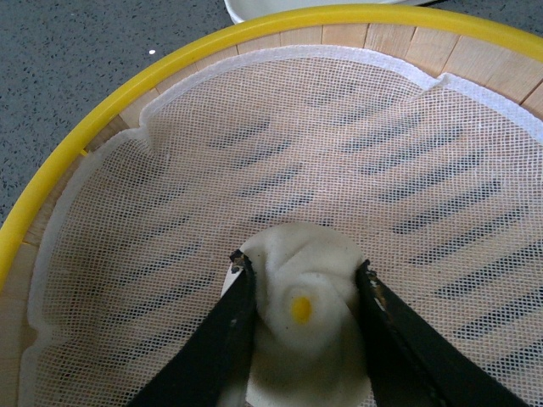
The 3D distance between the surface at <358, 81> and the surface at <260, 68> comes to 4 centimetres.
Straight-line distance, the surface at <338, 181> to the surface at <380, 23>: 6 centimetres.
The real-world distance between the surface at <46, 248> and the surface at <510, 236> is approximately 16 centimetres.
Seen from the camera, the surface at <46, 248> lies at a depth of 11 centimetres.
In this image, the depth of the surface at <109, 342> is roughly 12 centimetres.
